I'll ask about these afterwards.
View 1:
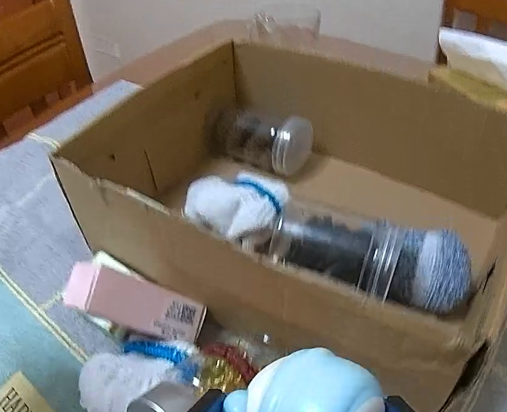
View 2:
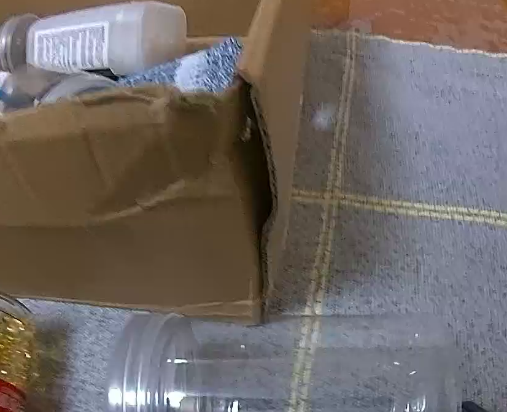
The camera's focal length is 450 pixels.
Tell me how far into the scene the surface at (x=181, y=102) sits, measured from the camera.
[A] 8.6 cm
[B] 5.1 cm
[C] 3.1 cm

A

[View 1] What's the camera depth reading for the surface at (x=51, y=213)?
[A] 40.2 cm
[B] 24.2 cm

A

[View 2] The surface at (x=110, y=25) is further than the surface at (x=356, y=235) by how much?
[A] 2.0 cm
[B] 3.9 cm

B

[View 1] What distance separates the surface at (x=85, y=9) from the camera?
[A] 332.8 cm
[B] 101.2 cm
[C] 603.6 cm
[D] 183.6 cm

D

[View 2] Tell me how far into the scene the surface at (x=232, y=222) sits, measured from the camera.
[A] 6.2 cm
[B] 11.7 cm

B

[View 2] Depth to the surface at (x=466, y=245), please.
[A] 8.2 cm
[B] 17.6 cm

B

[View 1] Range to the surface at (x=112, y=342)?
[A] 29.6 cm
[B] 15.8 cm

A

